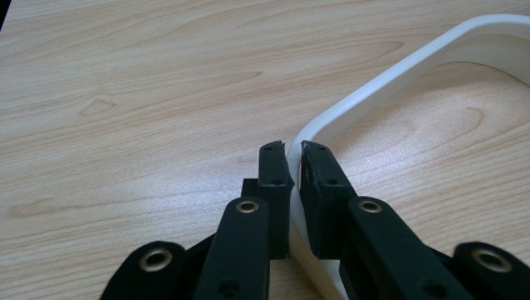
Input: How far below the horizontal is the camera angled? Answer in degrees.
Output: 62
